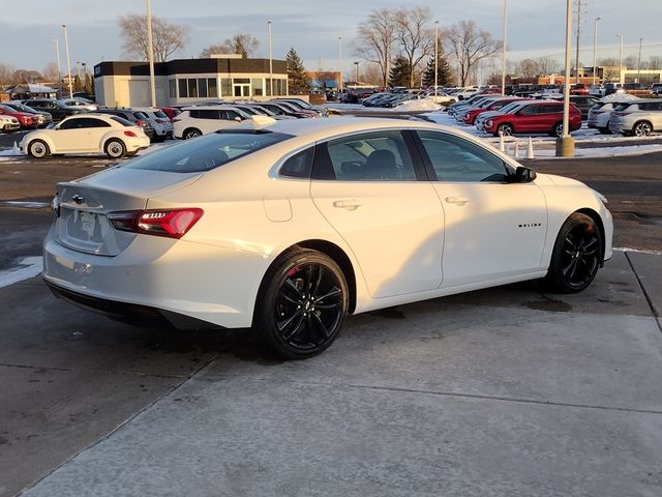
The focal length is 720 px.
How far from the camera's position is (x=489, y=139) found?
30641mm

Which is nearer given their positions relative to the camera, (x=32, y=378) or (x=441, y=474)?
(x=441, y=474)

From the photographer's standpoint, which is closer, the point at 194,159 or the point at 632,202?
the point at 194,159

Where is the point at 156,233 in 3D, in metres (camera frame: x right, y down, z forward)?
(-1.04, -0.09, 4.32)

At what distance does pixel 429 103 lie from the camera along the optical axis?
70.9 metres

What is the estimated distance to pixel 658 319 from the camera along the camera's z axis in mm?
5824

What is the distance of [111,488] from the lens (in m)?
3.23

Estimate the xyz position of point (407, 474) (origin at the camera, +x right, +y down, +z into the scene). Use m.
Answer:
(0.35, 1.05, 3.37)

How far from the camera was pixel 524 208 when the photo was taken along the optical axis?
6.01 m

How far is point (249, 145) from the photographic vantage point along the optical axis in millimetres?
5145

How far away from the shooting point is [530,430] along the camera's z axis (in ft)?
12.6

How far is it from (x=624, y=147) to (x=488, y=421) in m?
24.4

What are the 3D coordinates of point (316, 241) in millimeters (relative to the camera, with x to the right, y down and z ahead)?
(-101, -45, 4855)

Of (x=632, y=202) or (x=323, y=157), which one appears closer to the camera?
(x=323, y=157)

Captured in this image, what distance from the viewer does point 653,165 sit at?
19.9 m

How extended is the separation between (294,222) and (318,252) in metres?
0.29

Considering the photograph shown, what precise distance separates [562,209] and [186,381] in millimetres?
3604

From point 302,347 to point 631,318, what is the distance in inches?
111

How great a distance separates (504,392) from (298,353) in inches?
53.4

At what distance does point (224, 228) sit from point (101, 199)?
81cm

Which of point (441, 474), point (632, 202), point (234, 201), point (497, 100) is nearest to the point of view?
point (441, 474)

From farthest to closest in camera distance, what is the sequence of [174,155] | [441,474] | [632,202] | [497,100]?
[497,100] > [632,202] > [174,155] > [441,474]

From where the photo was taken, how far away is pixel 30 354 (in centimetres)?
504
